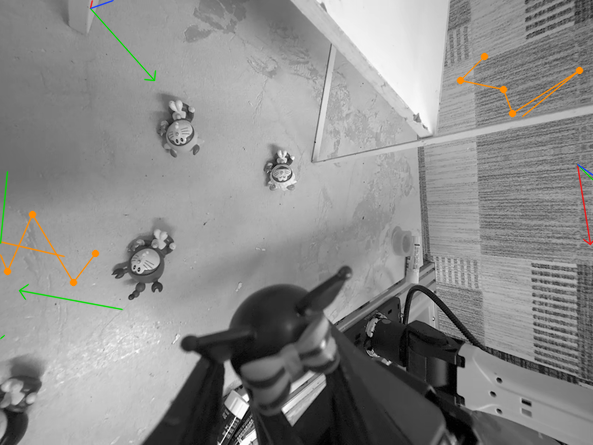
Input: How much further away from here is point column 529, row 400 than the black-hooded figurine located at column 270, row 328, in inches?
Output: 8.7
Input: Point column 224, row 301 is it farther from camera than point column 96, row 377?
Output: Yes
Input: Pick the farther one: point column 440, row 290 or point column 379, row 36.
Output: point column 440, row 290
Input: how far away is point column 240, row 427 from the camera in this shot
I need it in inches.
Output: 11.3
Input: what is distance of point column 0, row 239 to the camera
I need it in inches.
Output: 6.4
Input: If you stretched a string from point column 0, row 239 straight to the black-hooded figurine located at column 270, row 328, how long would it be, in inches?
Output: 8.6
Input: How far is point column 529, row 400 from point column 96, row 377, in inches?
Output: 17.5
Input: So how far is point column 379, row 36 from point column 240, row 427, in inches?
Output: 15.1
